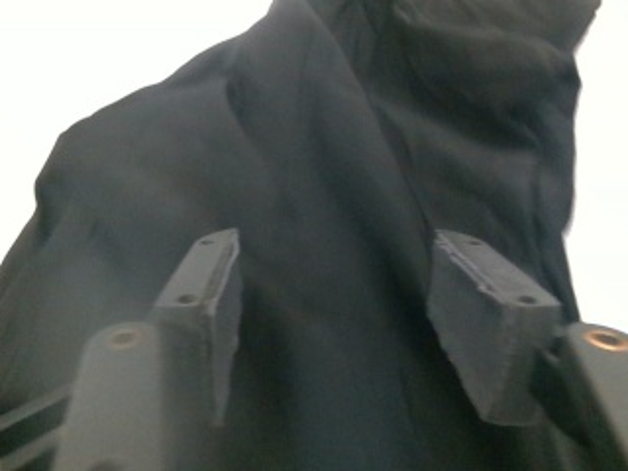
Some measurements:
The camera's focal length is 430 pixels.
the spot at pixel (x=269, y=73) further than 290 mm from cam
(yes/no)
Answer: no
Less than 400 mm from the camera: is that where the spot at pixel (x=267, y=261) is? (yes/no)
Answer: yes
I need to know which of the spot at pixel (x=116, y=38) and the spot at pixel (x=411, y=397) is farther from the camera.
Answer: spot at pixel (x=116, y=38)
